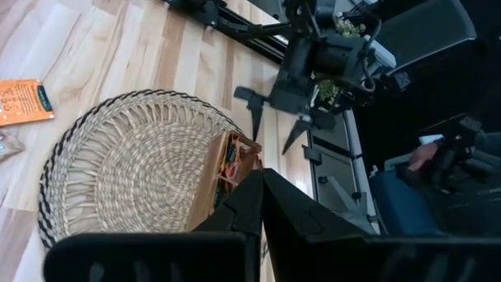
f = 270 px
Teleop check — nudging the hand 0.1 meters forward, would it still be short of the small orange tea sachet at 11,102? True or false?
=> true
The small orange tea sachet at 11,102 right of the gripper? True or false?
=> false
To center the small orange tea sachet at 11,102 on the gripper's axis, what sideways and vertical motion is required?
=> left: 0.311 meters, down: 0.023 meters
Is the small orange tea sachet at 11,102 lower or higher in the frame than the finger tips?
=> higher
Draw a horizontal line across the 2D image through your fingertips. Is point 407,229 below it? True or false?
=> true
